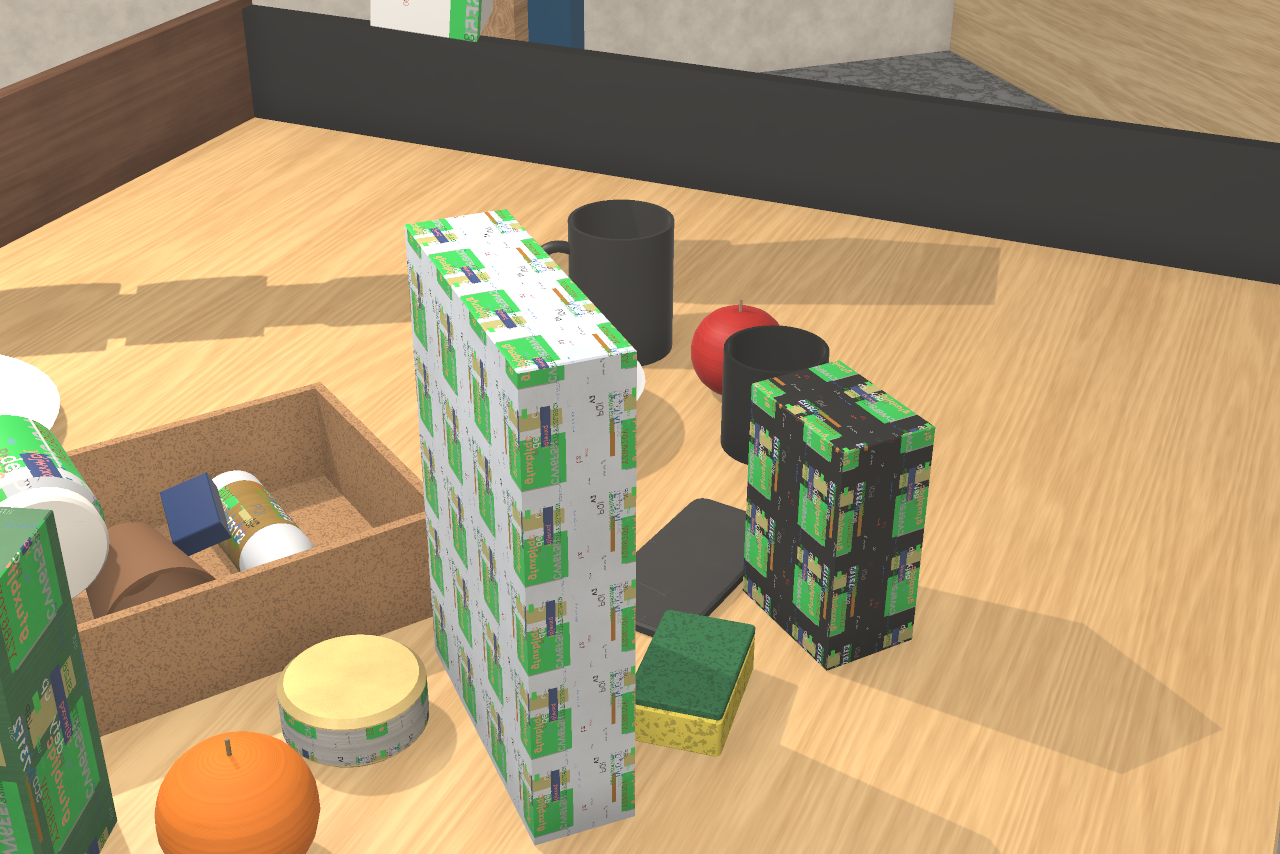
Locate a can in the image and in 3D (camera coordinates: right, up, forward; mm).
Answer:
(353, 700), at (-161, -153, 910)

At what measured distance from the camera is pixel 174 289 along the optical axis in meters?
1.462

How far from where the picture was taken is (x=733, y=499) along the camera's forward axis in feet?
3.806

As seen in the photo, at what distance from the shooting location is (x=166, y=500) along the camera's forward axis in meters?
1.024

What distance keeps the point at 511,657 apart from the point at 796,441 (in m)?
0.230

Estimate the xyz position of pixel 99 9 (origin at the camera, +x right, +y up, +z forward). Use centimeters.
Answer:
(-134.6, 104.0, 404.0)

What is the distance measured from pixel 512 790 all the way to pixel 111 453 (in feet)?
1.269

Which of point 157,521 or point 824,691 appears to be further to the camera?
point 157,521

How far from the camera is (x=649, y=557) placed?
1.082 meters

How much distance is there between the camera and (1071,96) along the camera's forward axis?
4439 mm

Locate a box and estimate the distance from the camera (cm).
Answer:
[835,511], 93.6 cm

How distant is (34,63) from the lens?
13.269ft

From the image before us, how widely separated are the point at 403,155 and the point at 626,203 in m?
0.491

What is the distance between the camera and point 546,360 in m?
0.729

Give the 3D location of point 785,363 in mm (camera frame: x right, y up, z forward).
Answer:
(111, 48, 1235)

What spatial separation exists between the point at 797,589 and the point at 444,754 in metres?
0.237

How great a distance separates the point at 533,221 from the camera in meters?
1.604

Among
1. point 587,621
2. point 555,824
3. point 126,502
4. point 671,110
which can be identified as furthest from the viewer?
point 671,110

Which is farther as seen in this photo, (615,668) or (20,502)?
(20,502)
